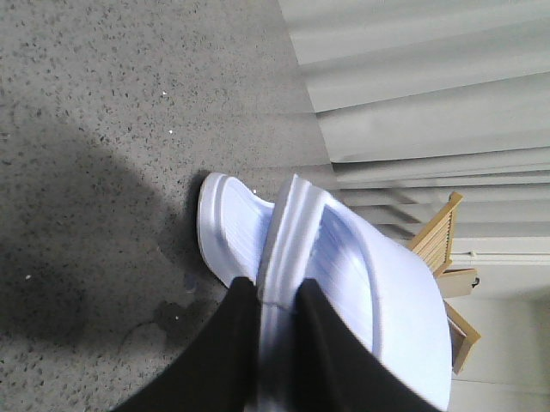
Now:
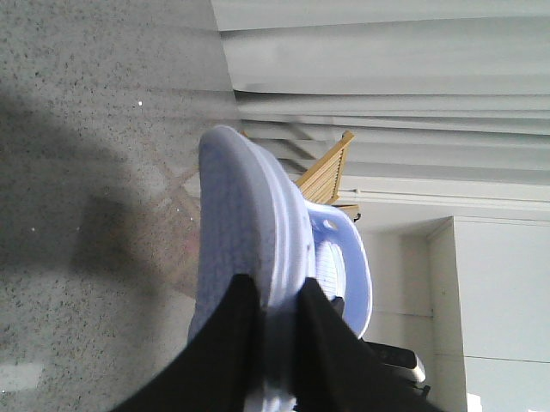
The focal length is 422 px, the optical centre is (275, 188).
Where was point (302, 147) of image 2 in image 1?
[405, 211]
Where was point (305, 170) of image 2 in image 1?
[412, 235]
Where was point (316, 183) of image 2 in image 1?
[426, 248]
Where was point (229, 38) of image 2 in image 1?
[325, 117]
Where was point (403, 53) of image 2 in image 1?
[507, 110]
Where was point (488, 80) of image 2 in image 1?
out of view
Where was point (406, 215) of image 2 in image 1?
[534, 278]
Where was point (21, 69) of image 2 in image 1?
[168, 179]
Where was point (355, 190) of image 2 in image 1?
[470, 253]
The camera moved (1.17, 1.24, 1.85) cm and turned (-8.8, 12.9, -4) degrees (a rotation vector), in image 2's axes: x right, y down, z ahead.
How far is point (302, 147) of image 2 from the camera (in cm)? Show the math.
In image 1: (405, 211)
Lens distortion: small
Without the rotation = (405, 211) rotated by (8.8, -12.9, 4) degrees = (307, 152)
Disparity in x = 307 - 302 = 5 px, too small to triangulate
Depth ≈ 121.0 cm
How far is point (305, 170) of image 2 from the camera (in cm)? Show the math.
In image 1: (412, 235)
Lens distortion: small
Without the rotation = (412, 235) rotated by (8.8, -12.9, 4) degrees = (311, 175)
Disparity in x = 311 - 305 = 6 px, too small to triangulate
Depth ≈ 134.6 cm
